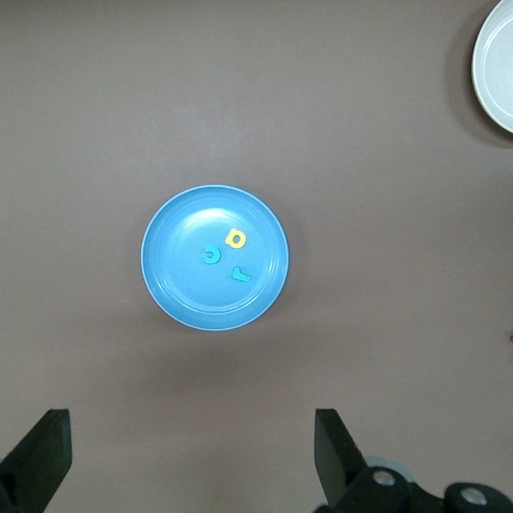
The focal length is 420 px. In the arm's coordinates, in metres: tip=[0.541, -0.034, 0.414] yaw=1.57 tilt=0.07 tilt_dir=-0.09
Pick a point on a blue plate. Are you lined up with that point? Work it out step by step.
Blue plate: pixel (215, 248)
Where the gripper would land: (214, 259)
Error right in the image ~ 0.001 m
Error up in the image ~ 0.016 m
Image right, in the arm's axes = (cos(yaw), sin(yaw)) = (cos(1.57), sin(1.57)) = (0.001, 1.000)
Image up, in the arm's axes = (-sin(yaw), cos(yaw)) = (-1.000, 0.001)
Move = error right * image right + error up * image up = 0.001 * (0.001, 1.000) + 0.016 * (-1.000, 0.001) = (-0.016, 0.001) m
Goal = tip + move = (0.541, -0.034) + (-0.016, 0.001) = (0.525, -0.033) m
Distance to move = sqrt((-0.016)**2 + 0.001**2) = 0.016 m
Lined up (within 0.02 m)? 0.016 < 0.02, so yes
